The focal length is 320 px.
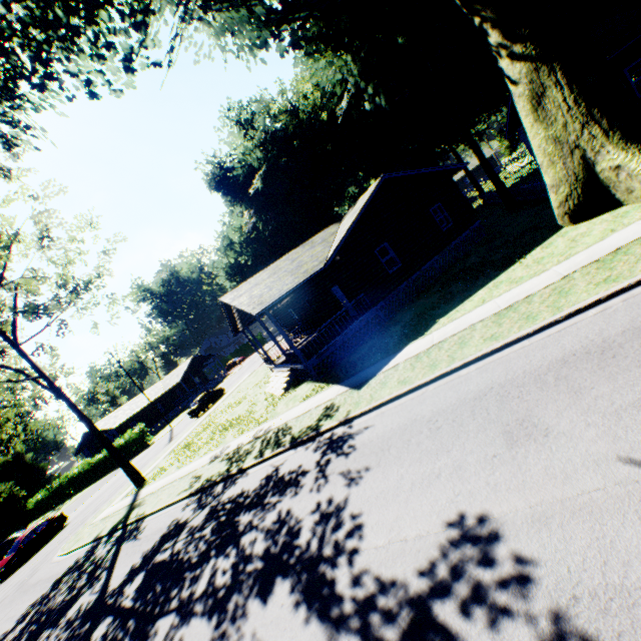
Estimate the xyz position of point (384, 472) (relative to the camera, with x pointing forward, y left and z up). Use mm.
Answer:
(6578, -1305, -3114)

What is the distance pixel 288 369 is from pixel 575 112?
52.3 ft

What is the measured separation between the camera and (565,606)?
3094 mm

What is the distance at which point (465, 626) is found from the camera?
3.46m

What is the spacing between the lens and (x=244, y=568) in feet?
22.1

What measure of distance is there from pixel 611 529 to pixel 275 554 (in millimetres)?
5638

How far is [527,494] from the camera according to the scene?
4285mm

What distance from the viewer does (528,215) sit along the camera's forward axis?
18.3 metres

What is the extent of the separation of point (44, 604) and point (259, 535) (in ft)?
41.9

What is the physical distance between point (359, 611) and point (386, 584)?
1.62 ft

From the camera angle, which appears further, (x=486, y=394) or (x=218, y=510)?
(x=218, y=510)

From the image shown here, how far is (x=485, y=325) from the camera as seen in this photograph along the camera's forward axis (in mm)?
9297

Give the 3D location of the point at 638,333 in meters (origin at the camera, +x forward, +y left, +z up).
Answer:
(5.51, -5.47, -0.22)

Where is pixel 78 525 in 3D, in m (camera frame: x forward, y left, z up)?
(23.33, 17.61, -14.91)

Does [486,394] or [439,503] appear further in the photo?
[486,394]

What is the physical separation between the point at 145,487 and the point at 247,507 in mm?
14377

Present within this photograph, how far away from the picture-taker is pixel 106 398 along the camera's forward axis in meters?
79.1

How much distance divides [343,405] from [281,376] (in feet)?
28.3

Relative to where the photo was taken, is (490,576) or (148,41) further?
(148,41)

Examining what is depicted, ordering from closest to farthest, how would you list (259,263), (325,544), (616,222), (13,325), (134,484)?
(325,544)
(616,222)
(13,325)
(134,484)
(259,263)

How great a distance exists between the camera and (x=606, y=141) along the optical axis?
10.1 meters

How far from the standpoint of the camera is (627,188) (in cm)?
1010

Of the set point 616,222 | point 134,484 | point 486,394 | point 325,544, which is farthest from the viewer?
point 134,484
